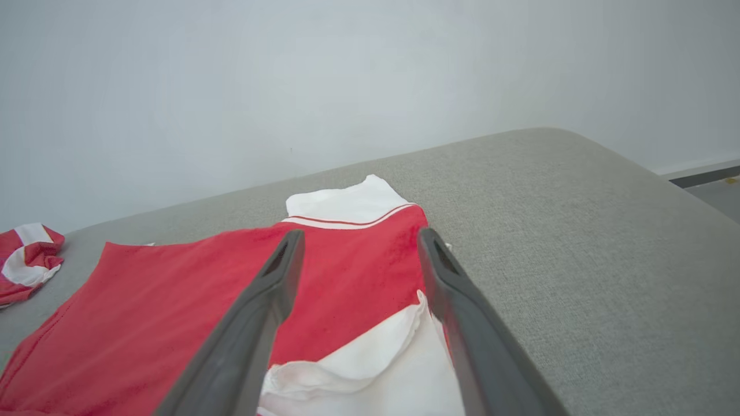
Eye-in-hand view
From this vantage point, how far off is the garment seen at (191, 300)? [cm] Approximately 27.1 cm.
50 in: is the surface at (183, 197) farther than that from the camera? No.
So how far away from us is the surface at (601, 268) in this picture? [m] Approximately 0.214 m.
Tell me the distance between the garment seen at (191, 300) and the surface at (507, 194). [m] Approximately 0.343 m.
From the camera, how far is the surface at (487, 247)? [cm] Approximately 25.3 cm.
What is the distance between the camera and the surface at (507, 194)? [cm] Approximately 30.9 cm.
